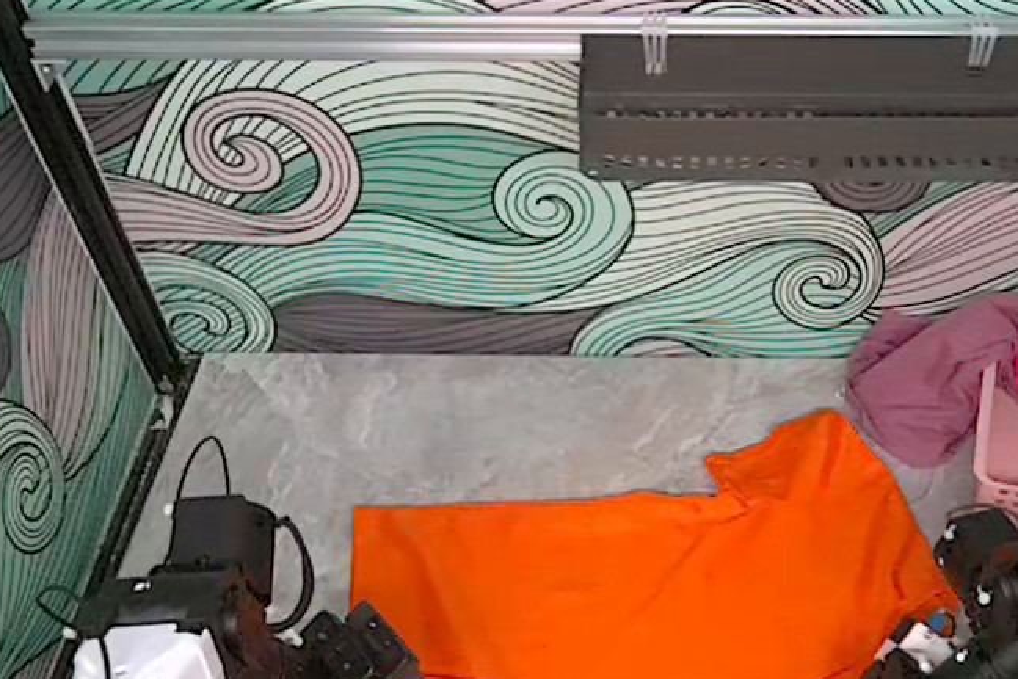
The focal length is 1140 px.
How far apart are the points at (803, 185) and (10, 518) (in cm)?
78.8
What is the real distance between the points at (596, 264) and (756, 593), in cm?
38.6
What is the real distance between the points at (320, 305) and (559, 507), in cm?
34.7
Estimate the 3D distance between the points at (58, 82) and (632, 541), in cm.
66.2
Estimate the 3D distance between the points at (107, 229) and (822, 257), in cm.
71.0
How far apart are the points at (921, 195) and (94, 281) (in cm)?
82.6
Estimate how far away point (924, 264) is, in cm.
119.0
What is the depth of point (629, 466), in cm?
115.1
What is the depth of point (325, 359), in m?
1.259
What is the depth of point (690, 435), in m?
1.181
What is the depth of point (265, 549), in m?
0.726
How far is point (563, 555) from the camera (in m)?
1.067
